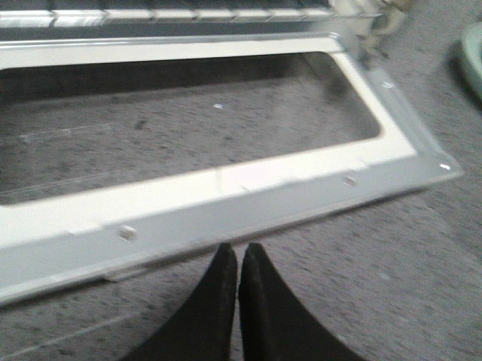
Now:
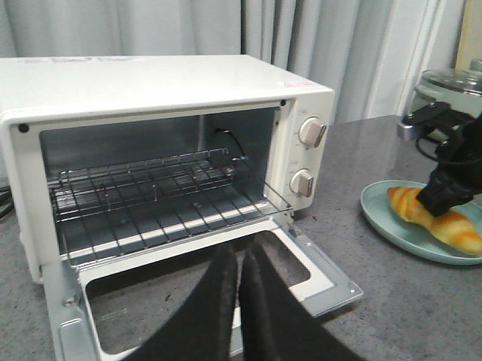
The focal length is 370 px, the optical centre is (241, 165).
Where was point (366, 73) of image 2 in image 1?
out of view
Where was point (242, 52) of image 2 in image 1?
out of view
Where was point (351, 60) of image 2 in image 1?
out of view
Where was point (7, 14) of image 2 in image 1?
out of view
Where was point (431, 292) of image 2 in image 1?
out of view
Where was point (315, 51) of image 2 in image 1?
out of view
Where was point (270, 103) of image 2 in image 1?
out of view
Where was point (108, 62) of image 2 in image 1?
out of view
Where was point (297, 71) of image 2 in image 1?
out of view
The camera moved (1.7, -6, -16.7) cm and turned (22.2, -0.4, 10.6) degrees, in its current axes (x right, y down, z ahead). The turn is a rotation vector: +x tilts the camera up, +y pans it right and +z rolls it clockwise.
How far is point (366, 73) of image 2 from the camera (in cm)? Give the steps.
In image 1: out of view, so can't triangulate
Estimated depth ≈ 94.7 cm
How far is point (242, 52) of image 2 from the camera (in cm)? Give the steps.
In image 1: out of view, so can't triangulate
Estimated depth ≈ 74.0 cm
